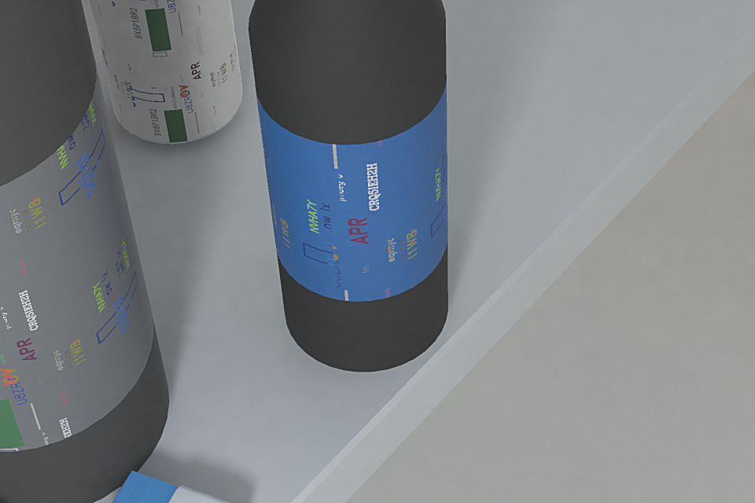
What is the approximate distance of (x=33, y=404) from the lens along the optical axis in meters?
0.506

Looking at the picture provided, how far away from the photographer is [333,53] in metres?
0.477

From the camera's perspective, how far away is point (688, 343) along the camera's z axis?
1552 millimetres

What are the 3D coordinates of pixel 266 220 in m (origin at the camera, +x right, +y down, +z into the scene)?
(-0.043, -0.012, 0.635)

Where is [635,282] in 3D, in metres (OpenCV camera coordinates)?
(0.249, 0.030, 1.602)

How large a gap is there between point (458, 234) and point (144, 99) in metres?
0.133

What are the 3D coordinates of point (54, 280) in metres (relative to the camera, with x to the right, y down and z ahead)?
(-0.092, 0.008, 0.474)

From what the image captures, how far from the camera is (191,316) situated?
606mm

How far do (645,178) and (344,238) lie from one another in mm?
187

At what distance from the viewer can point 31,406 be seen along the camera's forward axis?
1.662ft

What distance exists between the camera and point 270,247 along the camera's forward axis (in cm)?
62.6

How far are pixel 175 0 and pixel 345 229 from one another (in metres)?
0.131

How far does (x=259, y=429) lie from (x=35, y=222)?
14.6 centimetres

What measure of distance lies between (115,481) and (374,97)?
16.5 centimetres

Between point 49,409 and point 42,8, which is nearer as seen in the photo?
point 42,8

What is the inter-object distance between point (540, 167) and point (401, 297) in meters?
0.115

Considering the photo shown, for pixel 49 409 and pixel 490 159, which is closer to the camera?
pixel 49 409

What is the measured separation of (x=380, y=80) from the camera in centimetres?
48.2

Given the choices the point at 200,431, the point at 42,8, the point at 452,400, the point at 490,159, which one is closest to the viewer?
the point at 42,8

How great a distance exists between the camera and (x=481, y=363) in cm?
154.5

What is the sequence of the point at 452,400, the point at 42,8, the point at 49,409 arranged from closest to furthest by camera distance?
the point at 42,8 → the point at 49,409 → the point at 452,400

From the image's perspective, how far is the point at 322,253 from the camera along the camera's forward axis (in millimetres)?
541
